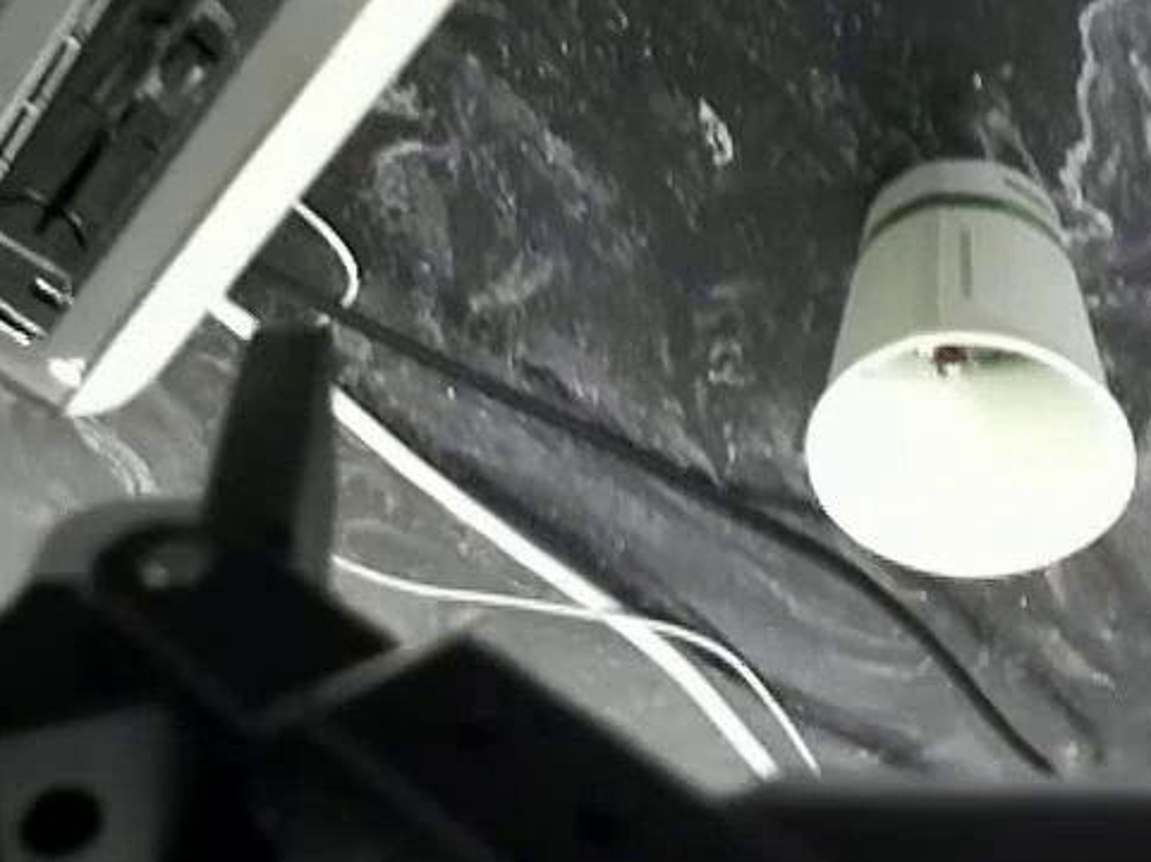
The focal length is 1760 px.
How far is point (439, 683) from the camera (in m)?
0.10
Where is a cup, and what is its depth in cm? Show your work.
Location: (972, 448)
Opposite edges: (880, 195), (1012, 572)
Size in pixels = sqrt((1012 - 880)**2 + (572 - 195)**2) = 399 px
Real size ~ 11.9 cm
Depth = focal length * real size / size in pixels = 1760 * 11.9 / 399 = 52.5 cm
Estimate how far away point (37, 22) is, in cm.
38.5
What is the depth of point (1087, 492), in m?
0.49
